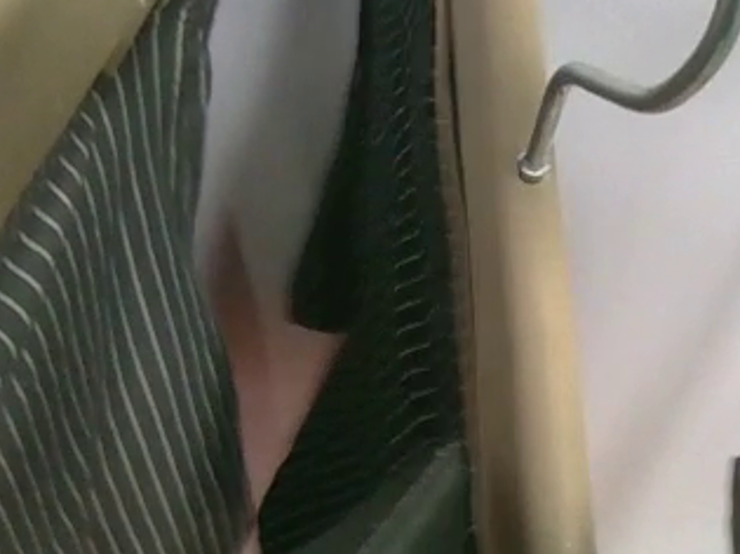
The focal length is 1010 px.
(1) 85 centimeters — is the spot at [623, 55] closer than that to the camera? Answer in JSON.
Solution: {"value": true}
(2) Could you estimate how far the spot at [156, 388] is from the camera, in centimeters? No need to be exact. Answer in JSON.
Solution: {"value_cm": 31}
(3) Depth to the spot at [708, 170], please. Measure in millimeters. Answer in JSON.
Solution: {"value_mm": 388}
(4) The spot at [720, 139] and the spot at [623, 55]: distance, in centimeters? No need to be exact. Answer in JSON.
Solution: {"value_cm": 5}
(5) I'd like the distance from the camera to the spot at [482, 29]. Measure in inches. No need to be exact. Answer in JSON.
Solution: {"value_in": 6}
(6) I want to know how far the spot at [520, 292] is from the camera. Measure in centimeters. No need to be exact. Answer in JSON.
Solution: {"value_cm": 14}
